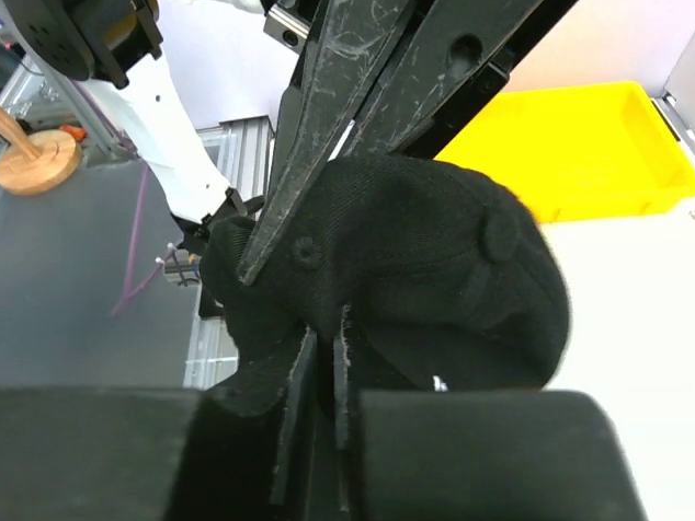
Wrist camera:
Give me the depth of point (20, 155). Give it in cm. It's about 83.6 centimetres away.
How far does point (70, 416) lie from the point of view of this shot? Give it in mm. Looks like 33 millimetres.
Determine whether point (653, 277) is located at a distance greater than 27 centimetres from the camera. Yes
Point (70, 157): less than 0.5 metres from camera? No
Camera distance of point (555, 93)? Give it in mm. Estimated at 714 millimetres.
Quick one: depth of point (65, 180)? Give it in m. Close to 0.818 metres.
